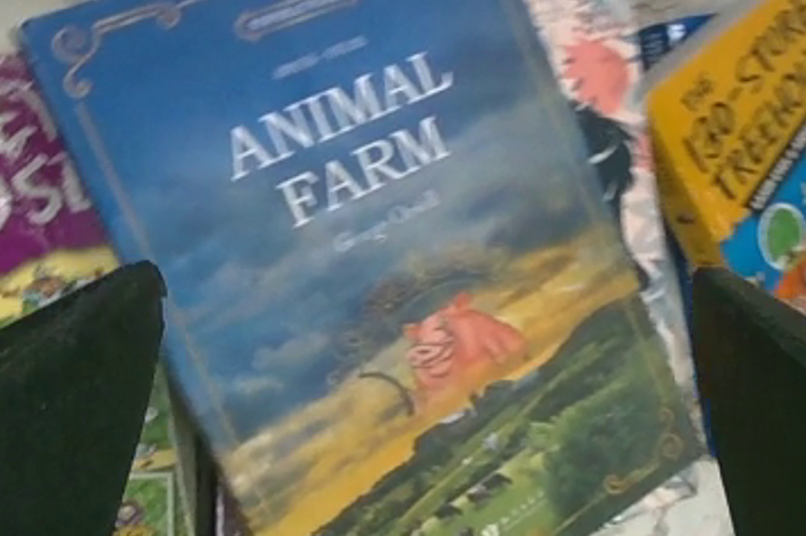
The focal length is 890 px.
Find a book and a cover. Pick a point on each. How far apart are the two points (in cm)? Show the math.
Book: at (318, 123), depth ~ 25.3 cm
Cover: at (798, 186), depth ~ 37.9 cm
Gap across the image ~ 18.5 cm
Depth gap = 37.9 - 25.3 = 12.6 cm
Distance = sqrt(gap across the image**2 + depth gap**2) = sqrt(18.5**2 + 12.6**2) = 22.4 cm
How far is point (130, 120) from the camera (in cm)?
22.7
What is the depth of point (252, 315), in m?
0.239
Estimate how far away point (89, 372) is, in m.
0.119
